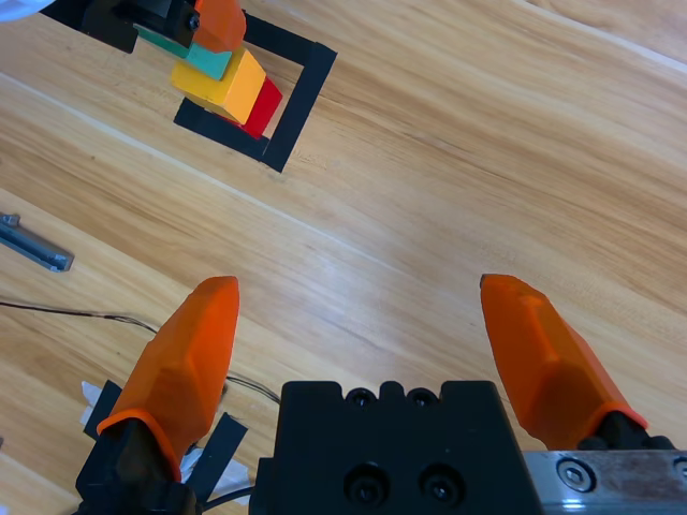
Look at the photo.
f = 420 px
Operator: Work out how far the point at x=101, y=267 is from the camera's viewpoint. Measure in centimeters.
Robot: The point at x=101, y=267 sits about 36.2 centimeters away.
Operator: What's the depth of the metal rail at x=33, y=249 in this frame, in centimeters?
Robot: 35.5 centimeters from the camera.
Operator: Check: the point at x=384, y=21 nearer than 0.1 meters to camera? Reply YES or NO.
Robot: NO
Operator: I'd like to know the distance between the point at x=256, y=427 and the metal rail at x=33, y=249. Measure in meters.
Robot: It comes to 0.242 meters.
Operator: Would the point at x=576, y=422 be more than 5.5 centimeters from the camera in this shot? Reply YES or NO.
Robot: YES
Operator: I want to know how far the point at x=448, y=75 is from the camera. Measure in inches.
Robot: Approximately 12.4 inches.
